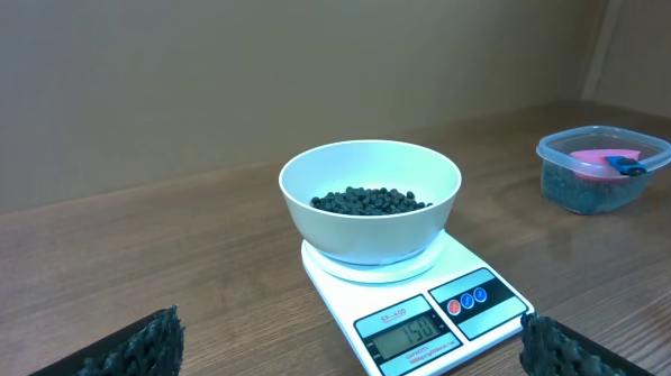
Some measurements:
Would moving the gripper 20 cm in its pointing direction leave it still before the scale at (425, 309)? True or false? False.
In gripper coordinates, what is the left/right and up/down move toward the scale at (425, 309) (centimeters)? Right: 5.3 cm; down: 13.8 cm.
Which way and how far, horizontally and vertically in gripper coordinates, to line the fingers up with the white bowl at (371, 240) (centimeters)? Right: 0.9 cm; down: 7.9 cm.
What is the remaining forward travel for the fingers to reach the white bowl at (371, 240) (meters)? 0.172 m.
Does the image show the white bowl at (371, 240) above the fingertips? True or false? True.
